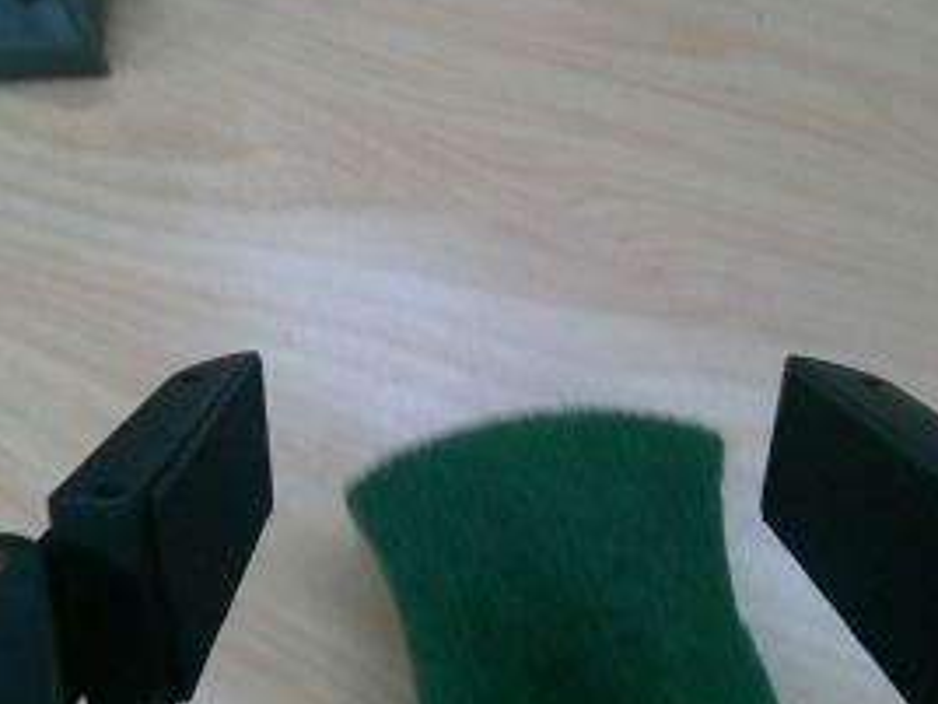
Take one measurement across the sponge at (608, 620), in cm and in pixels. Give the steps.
Physical span ≈ 6.0 cm
Opposite edges: (413, 674), (730, 587)
Span in the image = √((730 - 413)² + (674 - 587)²) = 329 px
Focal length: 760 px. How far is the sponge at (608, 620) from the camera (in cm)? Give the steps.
Distance = focal length · physical span / span in the image = 760 · 6.0 / 329 = 13.9 cm
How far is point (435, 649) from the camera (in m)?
0.138
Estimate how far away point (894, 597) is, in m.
0.078
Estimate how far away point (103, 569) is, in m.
0.069
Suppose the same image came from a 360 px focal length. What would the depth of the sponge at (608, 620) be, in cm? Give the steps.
Distance = focal length · physical span / span in the image = 360 · 6.0 / 329 = 6.6 cm
